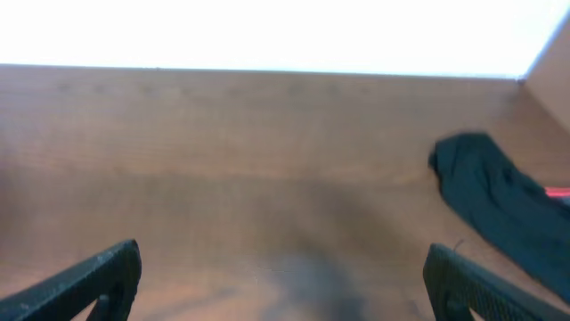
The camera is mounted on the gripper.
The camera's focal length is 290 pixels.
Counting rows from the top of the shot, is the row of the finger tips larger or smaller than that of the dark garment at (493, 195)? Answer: Larger.
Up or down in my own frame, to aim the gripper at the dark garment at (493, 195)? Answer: Down.
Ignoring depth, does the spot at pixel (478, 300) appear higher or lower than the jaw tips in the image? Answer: Lower.
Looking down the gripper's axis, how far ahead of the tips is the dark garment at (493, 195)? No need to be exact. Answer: About 28 cm.
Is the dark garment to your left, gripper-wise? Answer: No.
